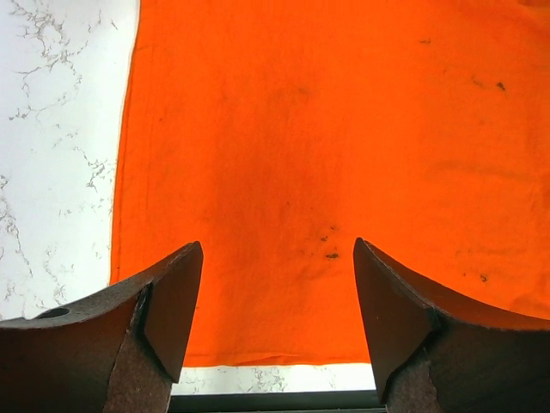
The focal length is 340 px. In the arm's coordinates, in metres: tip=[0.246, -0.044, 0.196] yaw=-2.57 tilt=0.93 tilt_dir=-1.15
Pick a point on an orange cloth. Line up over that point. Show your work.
Orange cloth: at (293, 128)
Going straight down, the gripper lands at: (241, 234)
Gap right in the picture ≈ 0.051 m
Gap up in the picture ≈ 0.105 m
Picture right, in the arm's axes = (cos(yaw), sin(yaw)) = (cos(-2.57), sin(-2.57)) = (-0.841, -0.541)
Picture up, in the arm's axes = (-sin(yaw), cos(yaw)) = (0.541, -0.841)
Move = gap right × picture right + gap up × picture up = 0.051 × (-0.841, -0.541) + 0.105 × (0.541, -0.841) = (0.014, -0.116) m
Goal = tip + move = (0.246, -0.044) + (0.014, -0.116) = (0.260, -0.160) m
Distance to move = √(0.014² + (-0.116)²) = 0.117 m
Lined up to begin with (within 0.02 m)? 0.117 ≥ 0.02, so no
